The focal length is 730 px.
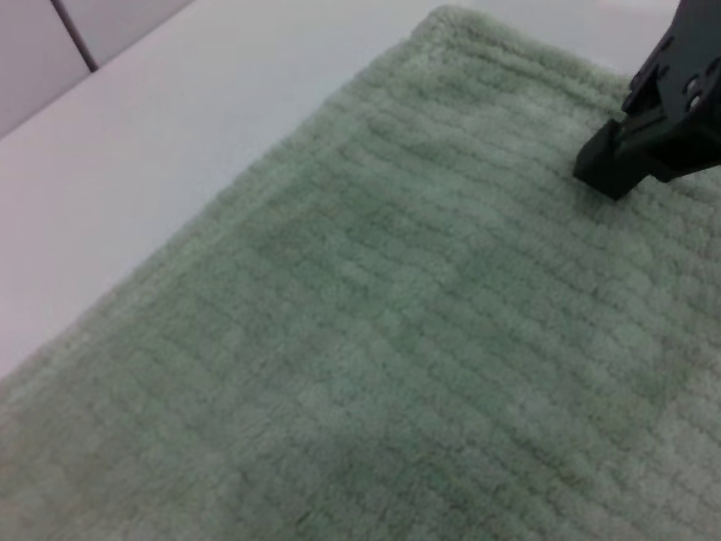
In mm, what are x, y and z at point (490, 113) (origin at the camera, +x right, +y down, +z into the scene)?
(50, -60, 285)

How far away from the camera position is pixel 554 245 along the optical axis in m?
0.249

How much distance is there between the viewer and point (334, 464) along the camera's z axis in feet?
0.711

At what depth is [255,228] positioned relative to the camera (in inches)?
10.68

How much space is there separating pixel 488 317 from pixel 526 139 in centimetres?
7.7

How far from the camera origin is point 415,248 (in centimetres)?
25.5

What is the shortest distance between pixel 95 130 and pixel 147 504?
0.564 feet

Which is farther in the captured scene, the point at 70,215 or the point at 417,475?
the point at 70,215

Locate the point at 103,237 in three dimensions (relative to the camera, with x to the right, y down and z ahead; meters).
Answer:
(-0.099, -0.013, 0.281)

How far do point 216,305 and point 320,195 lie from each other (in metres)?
0.057

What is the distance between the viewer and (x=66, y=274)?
274mm

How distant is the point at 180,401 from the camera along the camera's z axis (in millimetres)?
235

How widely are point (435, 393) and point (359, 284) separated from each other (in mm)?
48

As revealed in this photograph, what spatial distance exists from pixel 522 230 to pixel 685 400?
74mm

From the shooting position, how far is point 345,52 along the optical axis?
1.051 feet

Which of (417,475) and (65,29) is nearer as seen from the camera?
(417,475)

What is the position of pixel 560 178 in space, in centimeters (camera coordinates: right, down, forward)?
(7.0, -3.2, 26.3)

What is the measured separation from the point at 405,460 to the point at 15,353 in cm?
14.3

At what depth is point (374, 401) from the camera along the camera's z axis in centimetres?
22.6

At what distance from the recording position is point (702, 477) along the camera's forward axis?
20.3 cm
